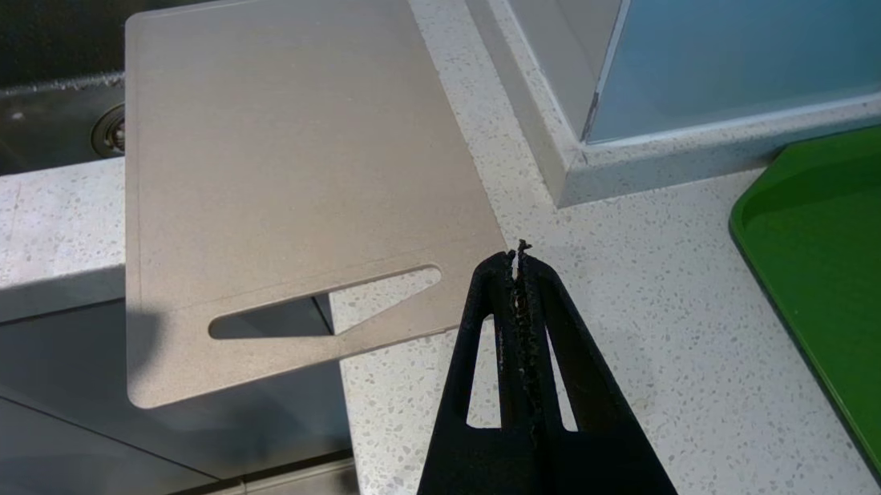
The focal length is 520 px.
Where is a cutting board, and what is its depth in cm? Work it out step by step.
Pixel: (294, 169)
Edge pixels: (125, 205), (488, 198)
Span in pixels = sqrt((488 - 125)^2 + (205 - 198)^2) = 363 px
Actual span: about 26.4 cm
Distance = focal length * actual span / span in pixels = 520 * 26.4 / 363 = 37.8 cm
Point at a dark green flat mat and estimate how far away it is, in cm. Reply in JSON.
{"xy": [879, 320], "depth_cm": 33.6}
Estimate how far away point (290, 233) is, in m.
0.355
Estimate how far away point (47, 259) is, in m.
0.344
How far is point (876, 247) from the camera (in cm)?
36.5
